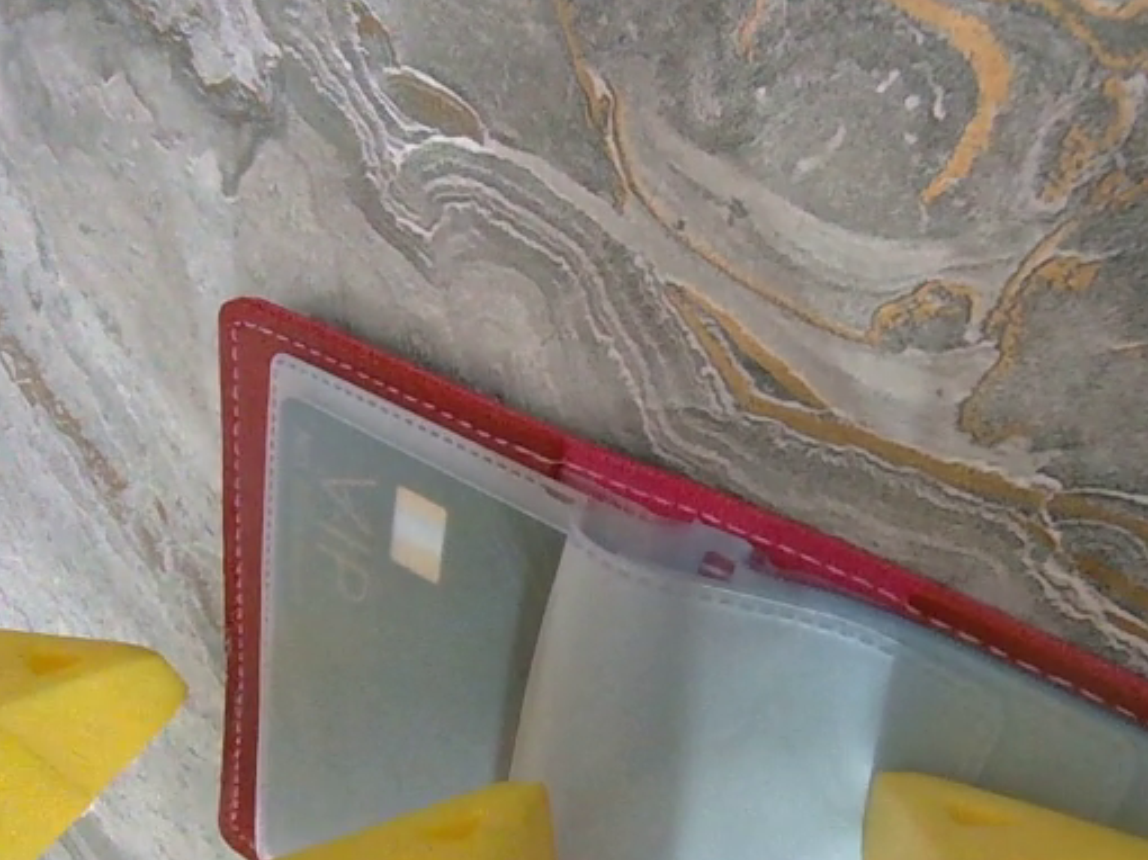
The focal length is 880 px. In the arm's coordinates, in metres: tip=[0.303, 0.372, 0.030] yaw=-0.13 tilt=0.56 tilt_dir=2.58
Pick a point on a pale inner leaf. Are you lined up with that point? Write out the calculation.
Pale inner leaf: pixel (703, 800)
Where the gripper would land: (734, 797)
Gap right in the picture ≈ -0.003 m
Gap up in the picture ≈ -0.001 m
Picture right, in the arm's axes = (cos(yaw), sin(yaw)) = (cos(-0.13), sin(-0.13)) = (0.992, -0.130)
Picture up, in the arm's axes = (-sin(yaw), cos(yaw)) = (0.130, 0.992)
Move = gap right * picture right + gap up * picture up = -0.003 * (0.992, -0.130) + (-0.001) * (0.130, 0.992) = (-0.003, -0.001) m
Goal = tip + move = (0.303, 0.372) + (-0.003, -0.001) = (0.300, 0.371) m
Length of the move = sqrt((-0.003)^2 + (-0.001)^2) = 0.003 m
Lined up (within 0.02 m)? 0.003 < 0.02, so yes
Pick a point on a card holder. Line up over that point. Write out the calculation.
Card holder: pixel (1063, 654)
Where the gripper would land: (734, 797)
Gap right in the picture ≈ 0.032 m
Gap up in the picture ≈ 0.019 m
Picture right, in the arm's axes = (cos(yaw), sin(yaw)) = (cos(-0.13), sin(-0.13)) = (0.992, -0.130)
Picture up, in the arm's axes = (-sin(yaw), cos(yaw)) = (0.130, 0.992)
Move = gap right * picture right + gap up * picture up = 0.032 * (0.992, -0.130) + 0.019 * (0.130, 0.992) = (0.034, 0.015) m
Goal = tip + move = (0.303, 0.372) + (0.034, 0.015) = (0.337, 0.387) m
Length of the move = sqrt(0.034^2 + 0.015^2) = 0.037 m
Lined up to begin with (within 0.02 m)? 0.037 >= 0.02, so no
